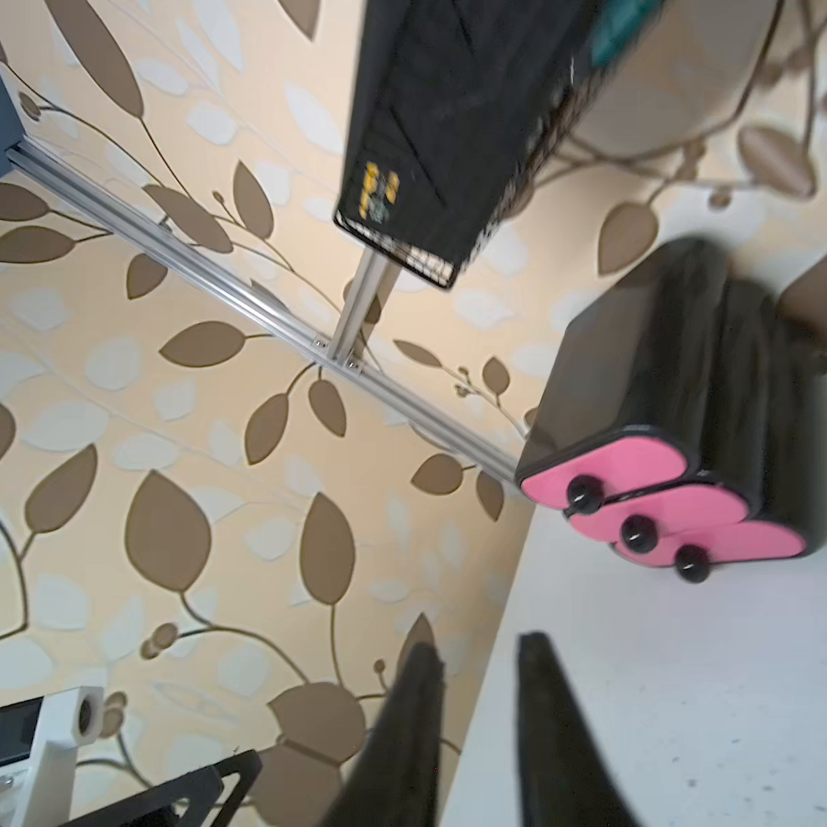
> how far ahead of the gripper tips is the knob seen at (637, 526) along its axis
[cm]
23.3 centimeters
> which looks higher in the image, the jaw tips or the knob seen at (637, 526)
The knob seen at (637, 526)
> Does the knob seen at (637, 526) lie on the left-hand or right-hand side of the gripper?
Right
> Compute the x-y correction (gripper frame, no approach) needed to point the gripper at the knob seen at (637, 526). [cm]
13.2 centimeters to the right; 16.1 centimeters down
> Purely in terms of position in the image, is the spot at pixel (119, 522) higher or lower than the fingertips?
Higher
